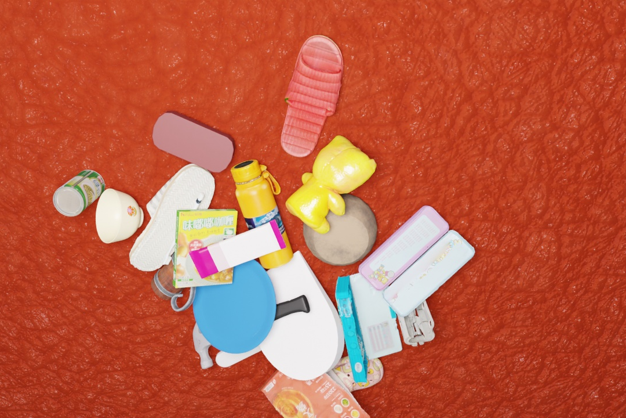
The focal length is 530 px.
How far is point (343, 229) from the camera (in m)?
1.114
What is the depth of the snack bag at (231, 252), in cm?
112.2
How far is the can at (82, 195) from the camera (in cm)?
114.0
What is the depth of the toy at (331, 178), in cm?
107.6
